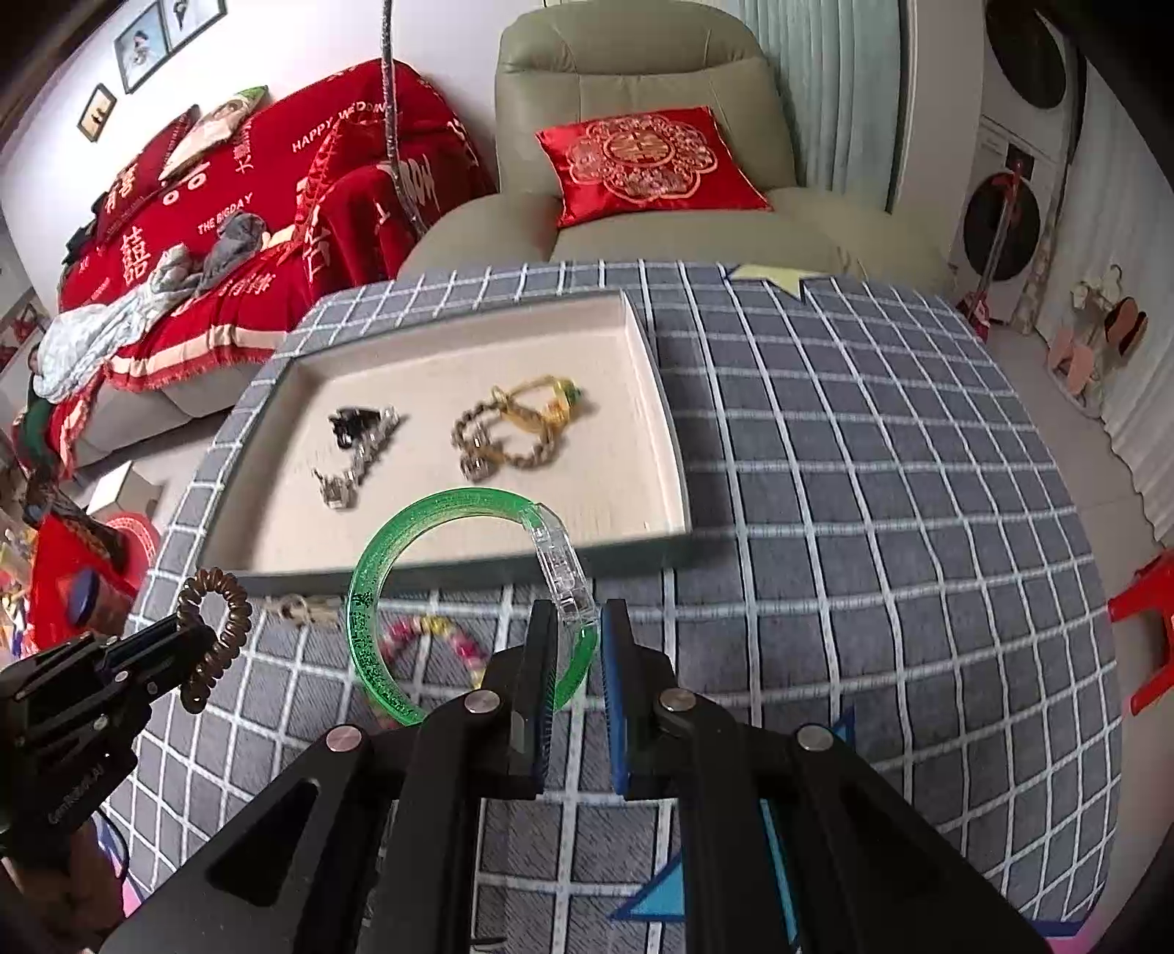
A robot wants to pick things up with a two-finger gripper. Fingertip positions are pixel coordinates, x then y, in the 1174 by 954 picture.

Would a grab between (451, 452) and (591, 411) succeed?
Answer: Yes

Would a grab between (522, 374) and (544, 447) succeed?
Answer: No

